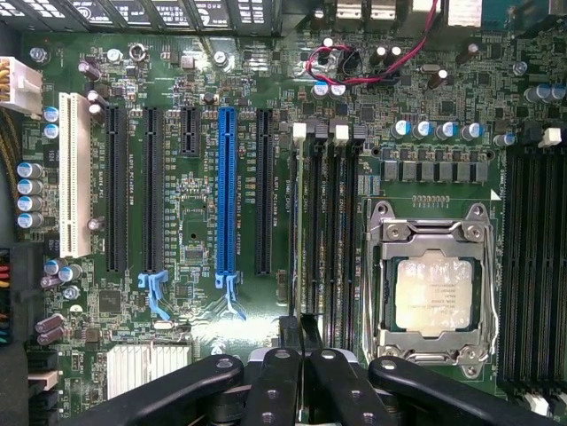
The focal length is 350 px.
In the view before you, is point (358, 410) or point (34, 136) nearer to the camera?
point (358, 410)

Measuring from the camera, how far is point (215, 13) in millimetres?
173

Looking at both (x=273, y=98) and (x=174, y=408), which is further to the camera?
(x=273, y=98)

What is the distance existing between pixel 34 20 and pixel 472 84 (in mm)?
241

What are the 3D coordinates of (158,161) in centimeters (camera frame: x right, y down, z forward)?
(-6.9, -3.1, 19.3)

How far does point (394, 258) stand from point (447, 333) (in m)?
0.05

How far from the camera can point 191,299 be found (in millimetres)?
198

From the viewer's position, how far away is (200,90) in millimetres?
194

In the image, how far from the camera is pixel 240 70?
194mm

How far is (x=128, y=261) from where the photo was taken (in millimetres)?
196

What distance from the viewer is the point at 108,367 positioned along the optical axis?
187 mm

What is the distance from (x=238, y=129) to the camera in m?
0.20

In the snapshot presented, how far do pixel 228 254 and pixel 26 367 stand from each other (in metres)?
0.11

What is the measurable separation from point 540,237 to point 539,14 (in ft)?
0.40

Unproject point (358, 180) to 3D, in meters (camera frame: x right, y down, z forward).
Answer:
(0.043, -0.021, 0.198)

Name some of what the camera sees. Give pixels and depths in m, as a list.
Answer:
- CPU socket (431, 284): 0.195 m

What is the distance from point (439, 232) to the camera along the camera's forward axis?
0.645 feet
